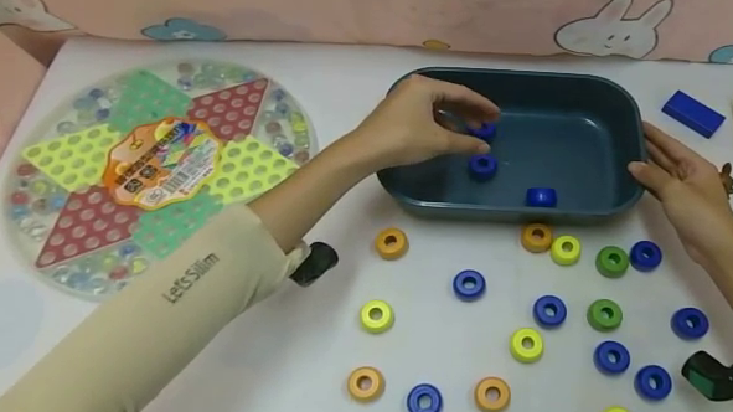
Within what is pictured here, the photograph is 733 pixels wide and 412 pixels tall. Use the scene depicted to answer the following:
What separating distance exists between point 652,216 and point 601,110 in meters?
0.13

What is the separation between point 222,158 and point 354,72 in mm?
163

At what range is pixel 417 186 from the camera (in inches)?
23.19

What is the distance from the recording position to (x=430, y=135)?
445 mm

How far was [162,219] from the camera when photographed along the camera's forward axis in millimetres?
592

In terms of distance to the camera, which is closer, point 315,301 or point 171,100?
point 315,301

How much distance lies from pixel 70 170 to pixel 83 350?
334 millimetres

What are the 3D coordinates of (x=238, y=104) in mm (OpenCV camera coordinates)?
(-131, -118, 637)

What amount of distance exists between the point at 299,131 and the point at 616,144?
1.073 feet

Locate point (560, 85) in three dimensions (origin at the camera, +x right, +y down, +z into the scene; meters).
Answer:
(0.203, -0.140, 0.587)

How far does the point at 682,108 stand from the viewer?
0.58m

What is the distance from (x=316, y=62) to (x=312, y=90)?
0.05m

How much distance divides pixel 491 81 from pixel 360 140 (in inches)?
9.19

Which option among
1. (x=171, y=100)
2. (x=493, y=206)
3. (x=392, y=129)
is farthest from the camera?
(x=171, y=100)

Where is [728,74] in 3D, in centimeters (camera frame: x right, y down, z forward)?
(40.9, -16.0, 59.0)

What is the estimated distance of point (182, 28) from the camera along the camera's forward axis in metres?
0.66

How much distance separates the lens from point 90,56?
703 millimetres

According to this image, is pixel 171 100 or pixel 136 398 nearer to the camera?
pixel 136 398

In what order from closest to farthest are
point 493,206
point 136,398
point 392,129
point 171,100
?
point 136,398 < point 392,129 < point 493,206 < point 171,100

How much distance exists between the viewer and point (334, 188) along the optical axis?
431 mm

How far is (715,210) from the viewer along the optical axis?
41.9 cm

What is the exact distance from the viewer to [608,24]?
0.54m

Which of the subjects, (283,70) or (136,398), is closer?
(136,398)
